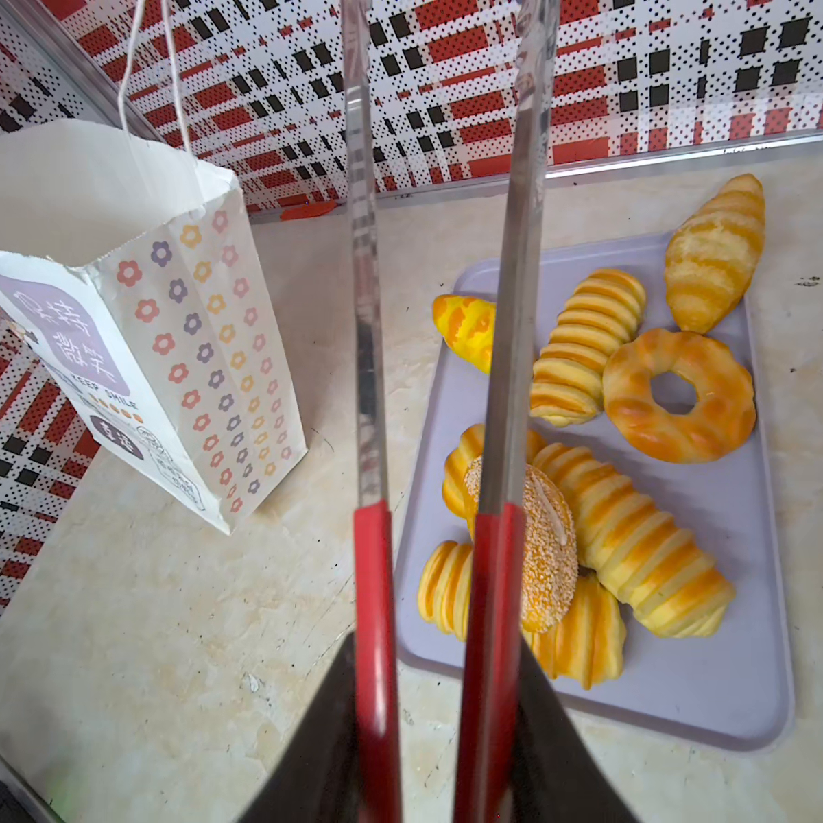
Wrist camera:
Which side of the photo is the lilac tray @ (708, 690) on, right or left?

right

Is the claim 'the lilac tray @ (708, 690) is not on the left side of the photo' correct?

yes

